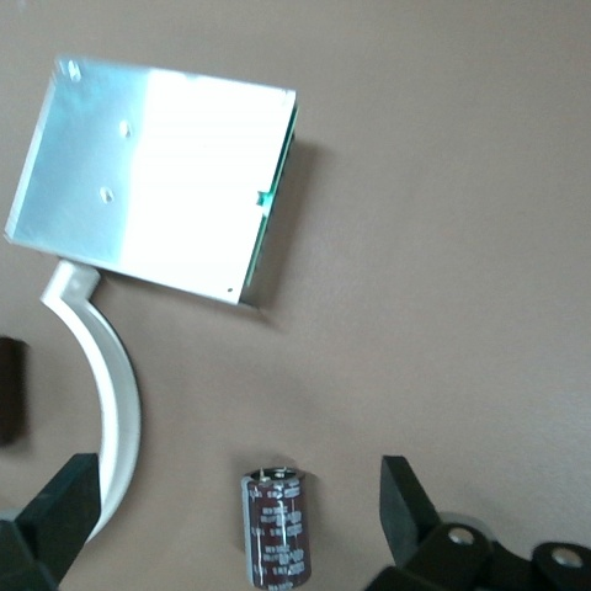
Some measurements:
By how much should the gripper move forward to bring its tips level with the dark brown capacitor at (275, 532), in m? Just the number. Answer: 0.042
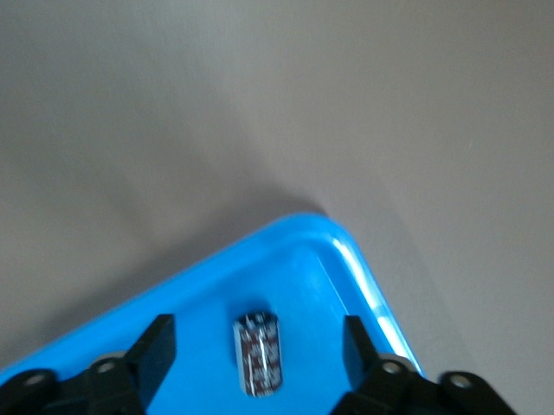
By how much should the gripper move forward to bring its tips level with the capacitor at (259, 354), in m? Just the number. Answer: 0.044
